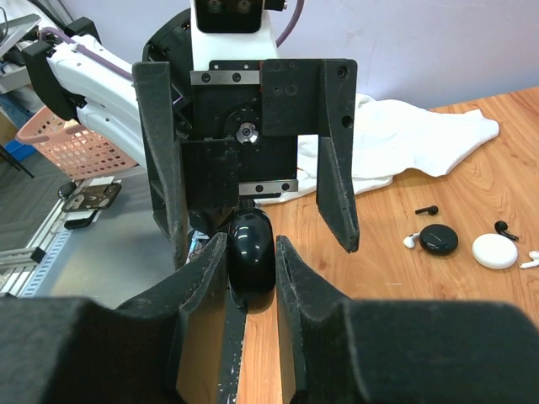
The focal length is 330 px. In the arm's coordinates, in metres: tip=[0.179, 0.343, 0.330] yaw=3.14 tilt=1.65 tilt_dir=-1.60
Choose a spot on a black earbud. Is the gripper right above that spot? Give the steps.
Black earbud: at (500, 226)
Where the gripper would land: (252, 242)
Error right in the picture ≈ 0.256 m
Error up in the picture ≈ 0.196 m
Picture right, in the arm's axes = (cos(yaw), sin(yaw)) = (cos(3.14), sin(3.14)) = (-1.000, 0.002)
Picture up, in the arm's axes = (-sin(yaw), cos(yaw)) = (-0.002, -1.000)
Move = error right × picture right + error up × picture up = 0.256 × (-1.000, 0.002) + 0.196 × (-0.002, -1.000) = (-0.256, -0.195) m
Target = tip + move = (0.179, 0.343) + (-0.256, -0.195) = (-0.077, 0.148) m
Length of the move = √((-0.256)² + (-0.195)²) = 0.322 m
Lined up (within 0.02 m)? 0.322 ≥ 0.02, so no
